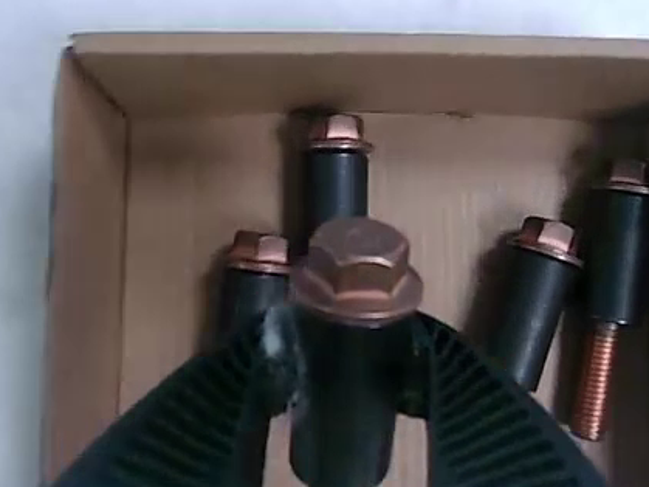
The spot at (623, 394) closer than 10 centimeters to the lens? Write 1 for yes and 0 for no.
0
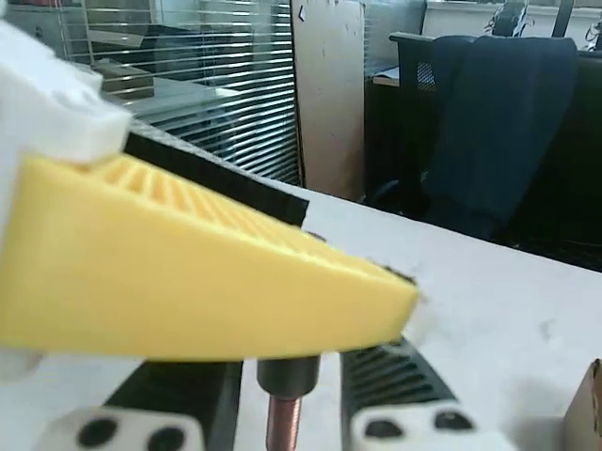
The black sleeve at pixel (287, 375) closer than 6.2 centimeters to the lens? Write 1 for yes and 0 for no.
0
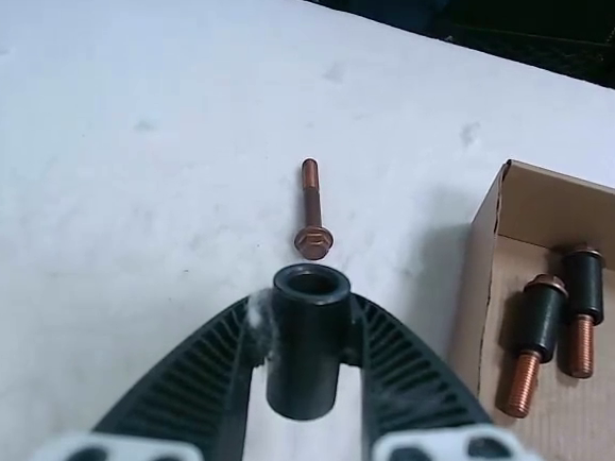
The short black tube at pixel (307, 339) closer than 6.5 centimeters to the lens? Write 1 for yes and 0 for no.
0
